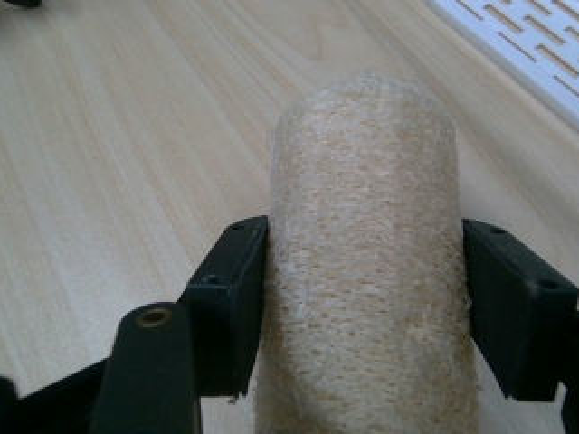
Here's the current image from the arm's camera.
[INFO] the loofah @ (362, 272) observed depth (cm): 6.7
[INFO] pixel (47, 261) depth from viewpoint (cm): 14.7
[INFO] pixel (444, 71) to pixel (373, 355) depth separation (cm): 10.1
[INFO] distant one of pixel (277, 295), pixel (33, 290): pixel (33, 290)
